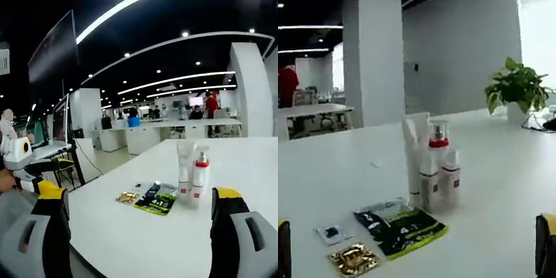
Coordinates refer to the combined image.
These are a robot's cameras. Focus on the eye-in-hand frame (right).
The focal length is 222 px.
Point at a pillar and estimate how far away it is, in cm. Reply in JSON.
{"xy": [371, 49], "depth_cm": 284.5}
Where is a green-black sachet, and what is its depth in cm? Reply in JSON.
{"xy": [400, 228], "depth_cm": 34.7}
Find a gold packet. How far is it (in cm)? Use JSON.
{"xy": [355, 259], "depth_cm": 27.2}
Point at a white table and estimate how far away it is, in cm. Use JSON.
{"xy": [505, 275], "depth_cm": 22.1}
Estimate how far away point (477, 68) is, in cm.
290.3
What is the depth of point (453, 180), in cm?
40.2
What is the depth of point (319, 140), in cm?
99.3
